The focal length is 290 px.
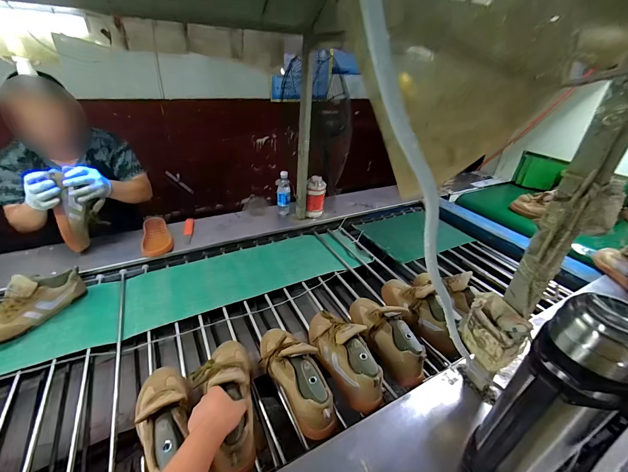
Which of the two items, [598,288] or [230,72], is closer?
[598,288]

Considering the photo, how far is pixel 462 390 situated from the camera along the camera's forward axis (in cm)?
69.6

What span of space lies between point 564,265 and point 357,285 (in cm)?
87.9

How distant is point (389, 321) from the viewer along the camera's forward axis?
2.549ft

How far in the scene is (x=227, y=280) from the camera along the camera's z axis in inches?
40.01

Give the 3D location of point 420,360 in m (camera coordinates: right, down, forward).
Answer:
(0.249, 0.293, 0.682)

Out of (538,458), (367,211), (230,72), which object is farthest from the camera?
(230,72)

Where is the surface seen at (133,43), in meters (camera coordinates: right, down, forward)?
(-0.556, -0.593, 0.893)

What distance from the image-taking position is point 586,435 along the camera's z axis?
16.32 inches

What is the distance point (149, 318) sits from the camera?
86.8cm

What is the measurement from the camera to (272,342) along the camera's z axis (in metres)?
0.738

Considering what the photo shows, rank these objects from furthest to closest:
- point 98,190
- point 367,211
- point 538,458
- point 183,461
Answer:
point 367,211
point 98,190
point 538,458
point 183,461

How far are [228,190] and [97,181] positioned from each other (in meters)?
1.575

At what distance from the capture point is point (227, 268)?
1.071m

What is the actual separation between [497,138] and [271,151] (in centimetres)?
245.2

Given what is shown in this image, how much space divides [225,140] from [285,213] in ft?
4.326

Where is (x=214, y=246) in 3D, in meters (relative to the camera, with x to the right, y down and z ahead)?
(-0.407, 0.043, 1.185)

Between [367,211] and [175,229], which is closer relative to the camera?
[175,229]

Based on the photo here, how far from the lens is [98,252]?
1112 millimetres

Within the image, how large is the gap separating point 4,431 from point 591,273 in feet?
6.776

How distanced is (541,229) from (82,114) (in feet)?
4.982

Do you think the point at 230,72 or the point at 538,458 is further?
the point at 230,72

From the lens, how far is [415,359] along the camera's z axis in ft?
2.245
